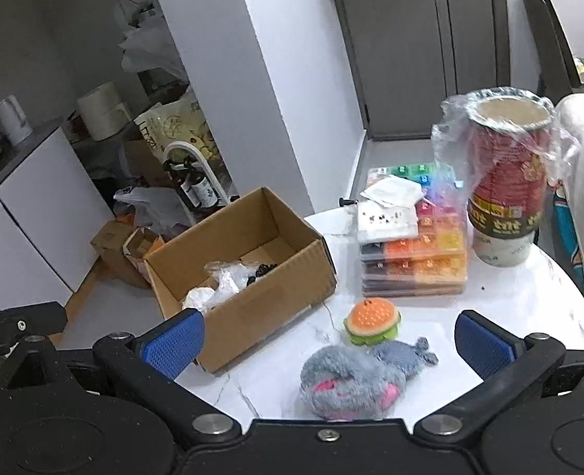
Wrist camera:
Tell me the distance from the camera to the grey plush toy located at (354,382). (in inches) About 13.3 inches.
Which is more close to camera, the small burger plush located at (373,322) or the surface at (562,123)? The small burger plush located at (373,322).
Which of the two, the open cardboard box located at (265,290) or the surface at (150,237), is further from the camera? The surface at (150,237).
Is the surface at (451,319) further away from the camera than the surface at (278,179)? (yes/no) No.
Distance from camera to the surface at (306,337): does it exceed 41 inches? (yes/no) No.
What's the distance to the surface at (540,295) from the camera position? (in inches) About 15.6 inches.
